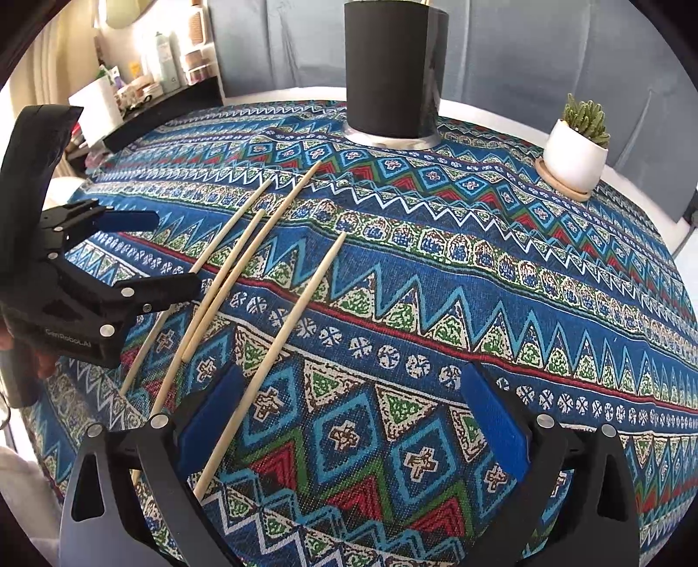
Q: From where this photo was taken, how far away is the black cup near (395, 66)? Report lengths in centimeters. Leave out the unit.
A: 18
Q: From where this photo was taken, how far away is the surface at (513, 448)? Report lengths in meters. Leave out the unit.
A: 0.06
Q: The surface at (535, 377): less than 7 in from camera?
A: Yes
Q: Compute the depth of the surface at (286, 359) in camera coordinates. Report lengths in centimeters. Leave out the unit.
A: 12
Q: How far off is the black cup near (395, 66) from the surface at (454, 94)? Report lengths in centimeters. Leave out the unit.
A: 27
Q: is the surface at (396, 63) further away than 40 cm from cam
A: No
